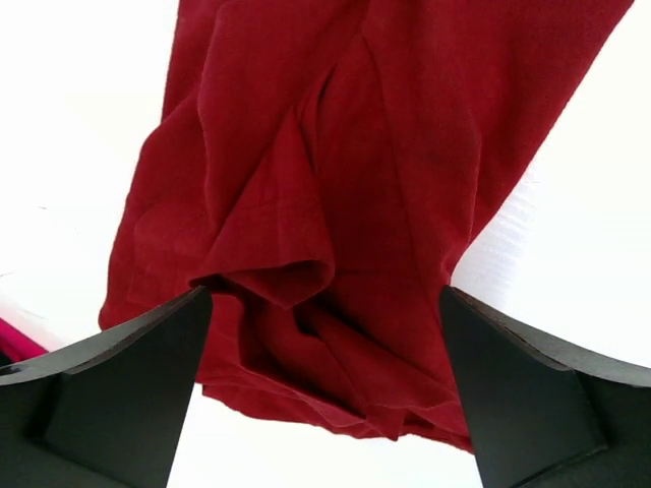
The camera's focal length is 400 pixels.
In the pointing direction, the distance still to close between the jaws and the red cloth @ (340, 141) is 0.049 m.
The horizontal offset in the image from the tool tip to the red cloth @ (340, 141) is 0.006 m right.
